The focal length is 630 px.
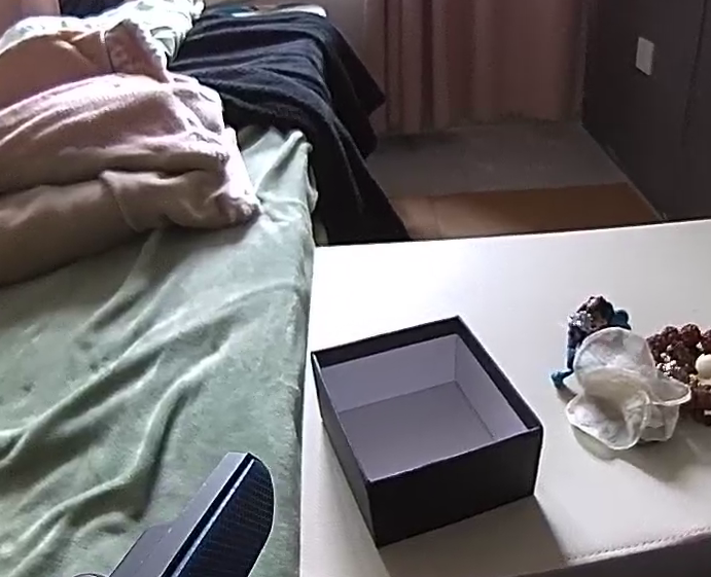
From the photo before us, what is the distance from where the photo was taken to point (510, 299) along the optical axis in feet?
1.70

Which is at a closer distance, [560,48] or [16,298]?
[16,298]

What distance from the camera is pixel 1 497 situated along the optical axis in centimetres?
39.0

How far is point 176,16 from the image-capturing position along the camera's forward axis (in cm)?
136.8

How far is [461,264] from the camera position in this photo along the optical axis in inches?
22.35

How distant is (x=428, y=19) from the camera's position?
1.68 m

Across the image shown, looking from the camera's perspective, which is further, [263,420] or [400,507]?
[263,420]

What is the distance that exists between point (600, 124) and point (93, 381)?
1710mm

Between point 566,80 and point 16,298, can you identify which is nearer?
point 16,298

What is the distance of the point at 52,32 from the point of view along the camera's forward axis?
794mm

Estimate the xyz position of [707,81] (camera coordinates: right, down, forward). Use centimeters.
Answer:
(72.7, -44.7, 113.9)

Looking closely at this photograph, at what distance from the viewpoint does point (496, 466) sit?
329 mm

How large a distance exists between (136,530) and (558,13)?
1.77 m

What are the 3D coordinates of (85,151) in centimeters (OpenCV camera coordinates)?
(-30.4, -14.5, 64.6)

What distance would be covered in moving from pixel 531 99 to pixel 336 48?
2.508 feet

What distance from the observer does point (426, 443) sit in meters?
0.40

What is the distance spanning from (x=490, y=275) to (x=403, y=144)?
56.08 inches

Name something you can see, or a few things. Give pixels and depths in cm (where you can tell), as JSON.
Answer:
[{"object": "open black box", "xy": [422, 427], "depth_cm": 41.0}, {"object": "black garment", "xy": [293, 78]}, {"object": "brown beaded bracelet", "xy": [702, 371]}, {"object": "low white table", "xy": [655, 518], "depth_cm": 32.2}]
